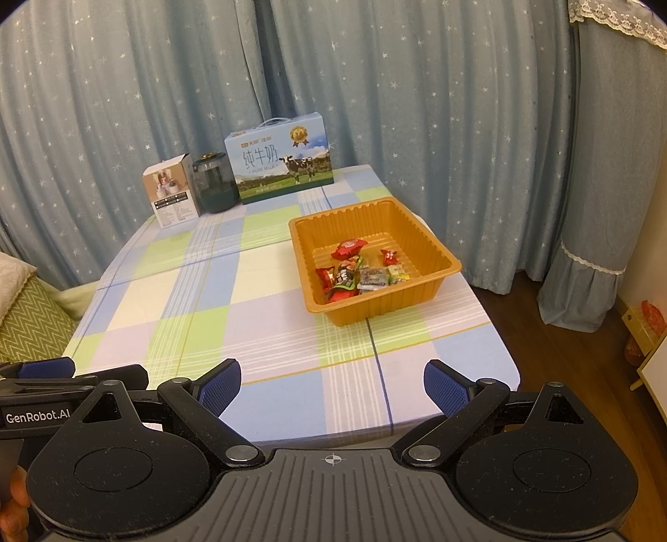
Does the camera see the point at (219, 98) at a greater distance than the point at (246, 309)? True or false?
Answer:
True
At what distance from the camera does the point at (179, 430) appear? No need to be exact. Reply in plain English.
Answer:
Maybe 7 cm.
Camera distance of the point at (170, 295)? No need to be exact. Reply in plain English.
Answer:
57 cm, roughly.
